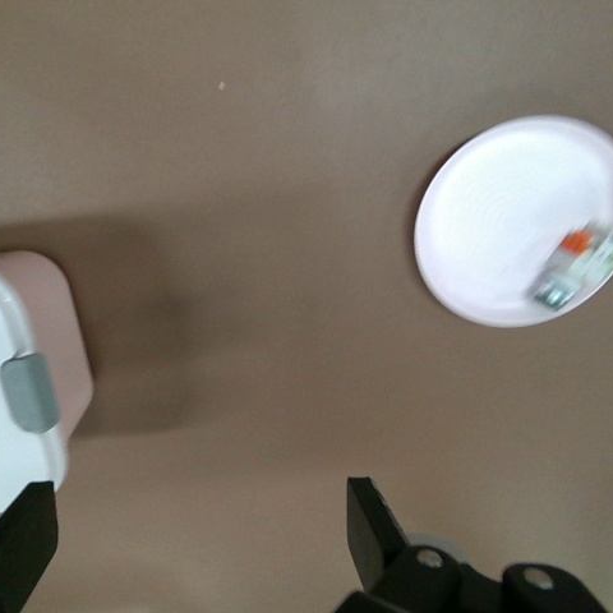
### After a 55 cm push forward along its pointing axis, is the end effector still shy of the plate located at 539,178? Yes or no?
No

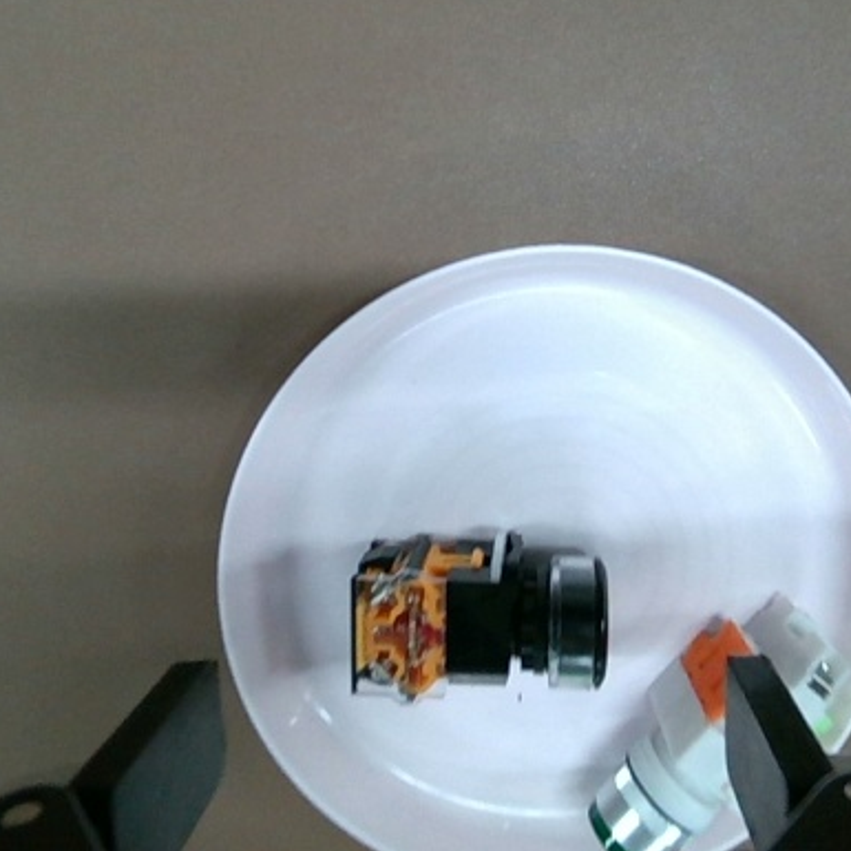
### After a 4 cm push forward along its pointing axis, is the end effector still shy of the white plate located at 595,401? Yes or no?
Yes

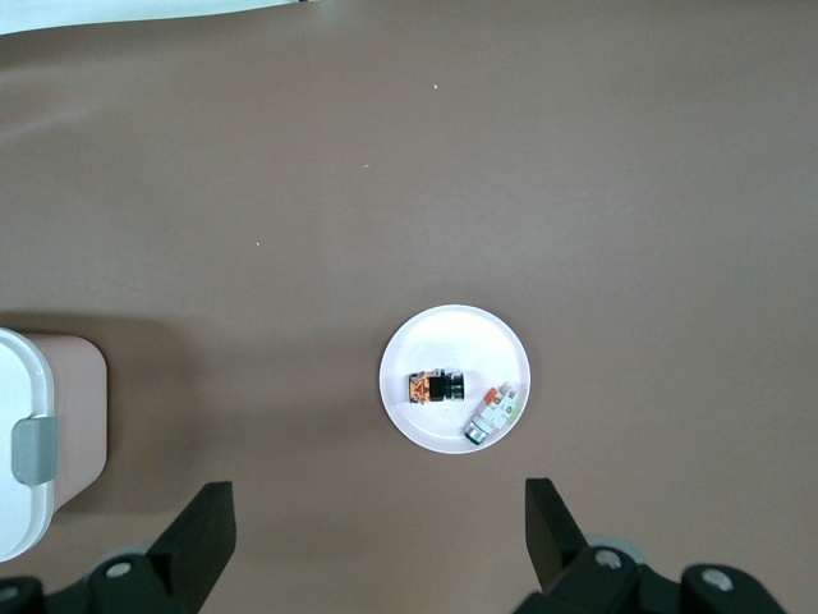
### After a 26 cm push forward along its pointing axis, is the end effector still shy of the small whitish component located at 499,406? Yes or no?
Yes

